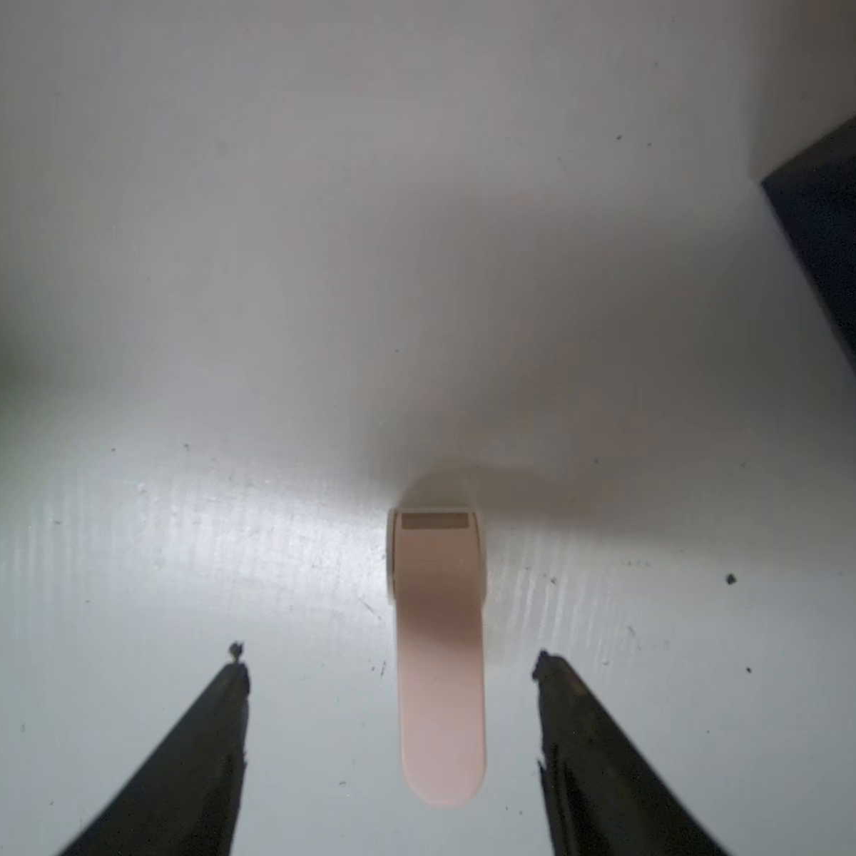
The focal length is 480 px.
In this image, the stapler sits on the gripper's right.
